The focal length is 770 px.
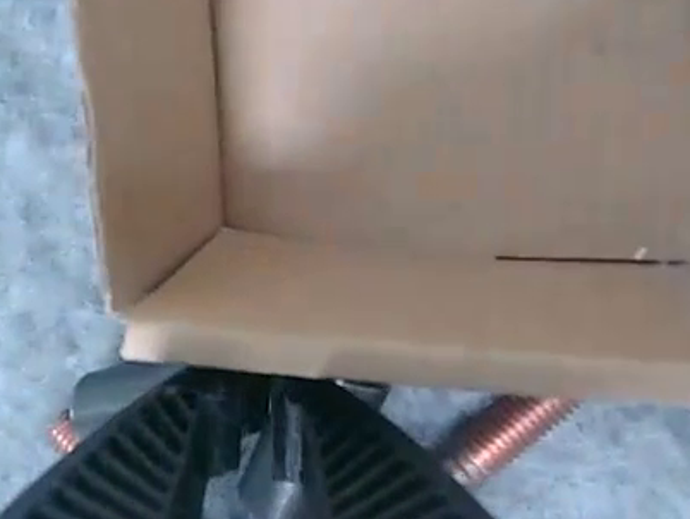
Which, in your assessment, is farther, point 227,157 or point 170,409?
point 227,157

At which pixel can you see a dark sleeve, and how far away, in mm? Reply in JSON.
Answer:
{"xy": [268, 476], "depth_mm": 135}

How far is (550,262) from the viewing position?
141mm

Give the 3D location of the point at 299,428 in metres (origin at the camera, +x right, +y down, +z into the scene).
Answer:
(-0.007, 0.026, 0.118)

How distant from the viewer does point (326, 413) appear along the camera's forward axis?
117 mm

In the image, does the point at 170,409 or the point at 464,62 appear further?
the point at 464,62

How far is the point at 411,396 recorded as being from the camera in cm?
14.9

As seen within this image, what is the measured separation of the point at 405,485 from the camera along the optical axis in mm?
99

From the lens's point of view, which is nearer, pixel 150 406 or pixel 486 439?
pixel 150 406

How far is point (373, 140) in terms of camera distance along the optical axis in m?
0.15

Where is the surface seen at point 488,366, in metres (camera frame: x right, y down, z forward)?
(0.020, 0.015, 0.111)

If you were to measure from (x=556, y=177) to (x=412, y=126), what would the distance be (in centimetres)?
2.7

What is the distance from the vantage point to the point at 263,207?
0.15 meters

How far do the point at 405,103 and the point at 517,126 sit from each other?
0.02 meters

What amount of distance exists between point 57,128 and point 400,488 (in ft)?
0.37

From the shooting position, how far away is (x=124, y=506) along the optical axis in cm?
9.3

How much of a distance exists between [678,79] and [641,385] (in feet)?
0.18

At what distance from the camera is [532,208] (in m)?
0.14

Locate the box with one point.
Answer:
[163,100]
